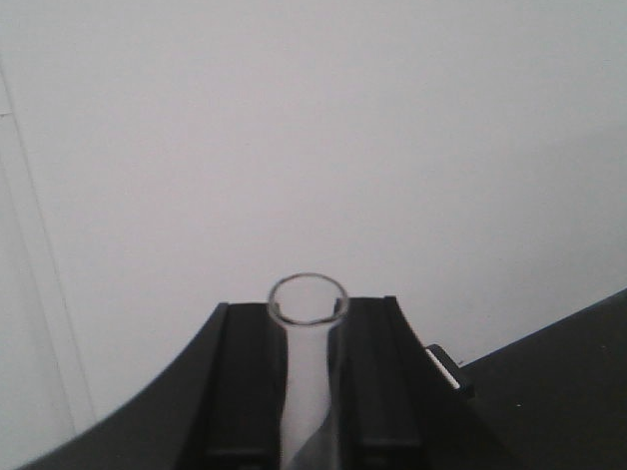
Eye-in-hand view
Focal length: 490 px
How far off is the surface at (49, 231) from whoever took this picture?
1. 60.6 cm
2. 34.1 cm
1
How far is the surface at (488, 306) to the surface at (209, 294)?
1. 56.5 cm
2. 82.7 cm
1
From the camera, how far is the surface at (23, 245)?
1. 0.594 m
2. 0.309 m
1
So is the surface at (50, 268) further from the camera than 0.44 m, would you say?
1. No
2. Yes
2
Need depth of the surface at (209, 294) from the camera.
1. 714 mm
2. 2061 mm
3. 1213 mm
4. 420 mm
1
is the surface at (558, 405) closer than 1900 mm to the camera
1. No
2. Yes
2
